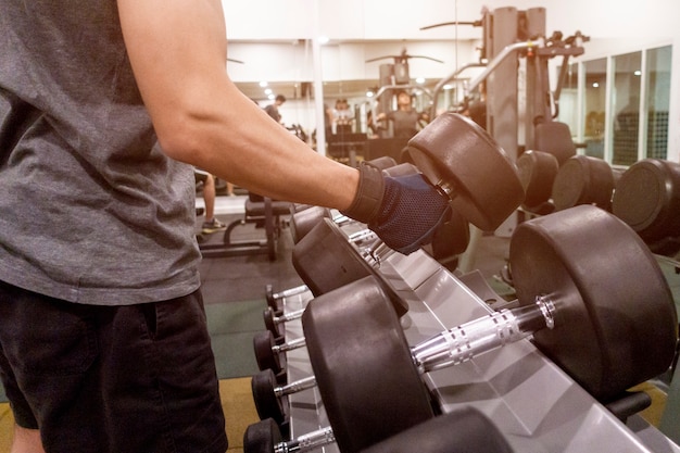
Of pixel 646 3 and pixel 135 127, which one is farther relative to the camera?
pixel 646 3

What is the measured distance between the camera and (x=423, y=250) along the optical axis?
1.68 m

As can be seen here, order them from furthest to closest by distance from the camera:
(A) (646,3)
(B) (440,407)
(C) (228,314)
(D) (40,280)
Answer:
(A) (646,3)
(C) (228,314)
(B) (440,407)
(D) (40,280)

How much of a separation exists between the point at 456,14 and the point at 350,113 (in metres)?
1.67

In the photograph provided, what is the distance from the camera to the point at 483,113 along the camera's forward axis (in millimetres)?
4457

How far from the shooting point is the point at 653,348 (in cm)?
74

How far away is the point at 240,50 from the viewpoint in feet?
19.4

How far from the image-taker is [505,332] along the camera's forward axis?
0.82 metres

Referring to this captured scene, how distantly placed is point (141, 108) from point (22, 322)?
13.3 inches

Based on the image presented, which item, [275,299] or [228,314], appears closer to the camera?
[275,299]

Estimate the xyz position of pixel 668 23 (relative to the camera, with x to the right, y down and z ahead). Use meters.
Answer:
(3.23, -2.00, 4.93)

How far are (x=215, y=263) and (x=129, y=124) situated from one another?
3.60 meters

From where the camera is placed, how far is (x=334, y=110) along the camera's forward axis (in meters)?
6.07

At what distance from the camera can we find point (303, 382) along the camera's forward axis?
134cm

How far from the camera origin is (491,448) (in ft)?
1.61

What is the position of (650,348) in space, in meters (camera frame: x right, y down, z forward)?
(0.46, 0.18, 0.74)

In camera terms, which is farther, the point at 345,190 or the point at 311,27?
the point at 311,27

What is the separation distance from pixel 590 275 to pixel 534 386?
251mm

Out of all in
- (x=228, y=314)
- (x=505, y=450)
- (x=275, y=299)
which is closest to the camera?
(x=505, y=450)

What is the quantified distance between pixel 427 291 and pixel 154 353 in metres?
0.87

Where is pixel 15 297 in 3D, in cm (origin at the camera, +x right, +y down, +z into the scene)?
(-46, 10, 70)

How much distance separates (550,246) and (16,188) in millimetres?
780

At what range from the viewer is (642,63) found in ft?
18.2
